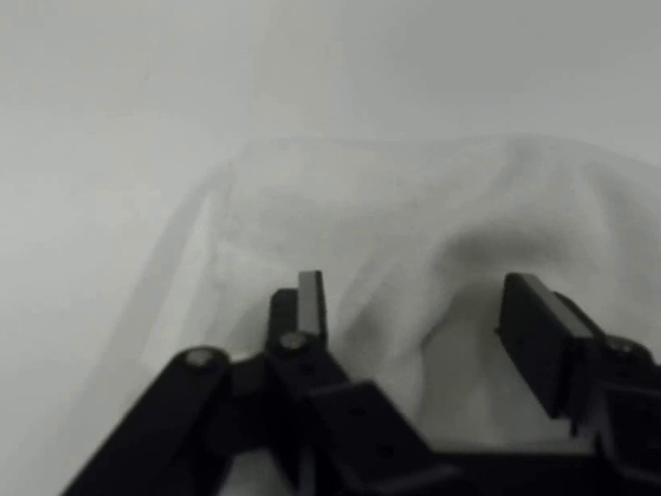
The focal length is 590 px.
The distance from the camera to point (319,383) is 0.11 m.
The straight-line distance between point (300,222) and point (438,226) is 0.04 m.
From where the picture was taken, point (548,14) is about 0.24 m away.
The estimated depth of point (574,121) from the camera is 0.22 m.
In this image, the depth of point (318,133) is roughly 0.23 m.
